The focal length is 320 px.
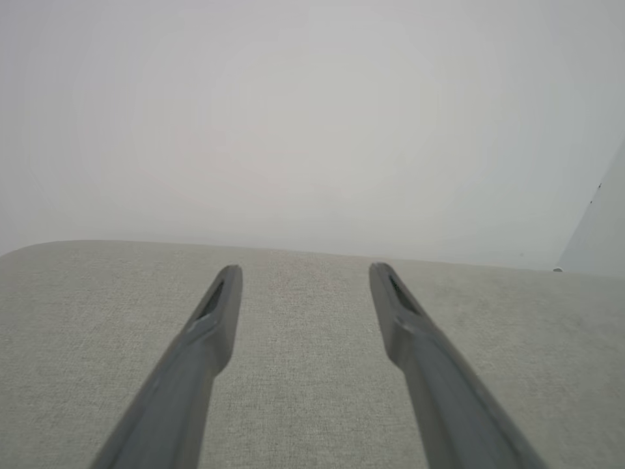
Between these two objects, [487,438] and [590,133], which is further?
[590,133]

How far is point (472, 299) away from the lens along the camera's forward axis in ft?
1.25

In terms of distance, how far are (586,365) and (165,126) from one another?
605 mm

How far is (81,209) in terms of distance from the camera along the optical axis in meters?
0.52

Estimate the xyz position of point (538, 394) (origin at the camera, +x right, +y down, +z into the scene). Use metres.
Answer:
(0.188, 0.133, 0.266)

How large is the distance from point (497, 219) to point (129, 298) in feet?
2.17

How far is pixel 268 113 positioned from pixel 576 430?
51.0 centimetres

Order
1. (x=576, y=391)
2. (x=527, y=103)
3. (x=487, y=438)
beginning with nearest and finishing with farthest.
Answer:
(x=487, y=438), (x=576, y=391), (x=527, y=103)

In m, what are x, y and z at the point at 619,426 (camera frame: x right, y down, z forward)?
(0.243, 0.153, 0.246)

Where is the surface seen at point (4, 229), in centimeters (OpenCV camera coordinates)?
(-53.2, -0.8, 52.3)

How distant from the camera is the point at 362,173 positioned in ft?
1.87

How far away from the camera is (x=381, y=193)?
0.59 meters

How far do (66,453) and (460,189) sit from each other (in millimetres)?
646

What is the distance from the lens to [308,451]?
0.21 meters

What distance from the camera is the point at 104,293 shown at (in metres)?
0.33

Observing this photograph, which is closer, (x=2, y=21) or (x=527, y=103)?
(x=2, y=21)

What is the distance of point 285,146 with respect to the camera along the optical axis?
528 millimetres

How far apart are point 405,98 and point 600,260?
628 millimetres

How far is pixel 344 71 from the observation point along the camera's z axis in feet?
1.60

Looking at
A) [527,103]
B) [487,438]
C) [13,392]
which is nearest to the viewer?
[487,438]

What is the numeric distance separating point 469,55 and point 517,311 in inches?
15.82

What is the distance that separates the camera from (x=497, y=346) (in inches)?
12.30

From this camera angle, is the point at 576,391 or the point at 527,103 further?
the point at 527,103
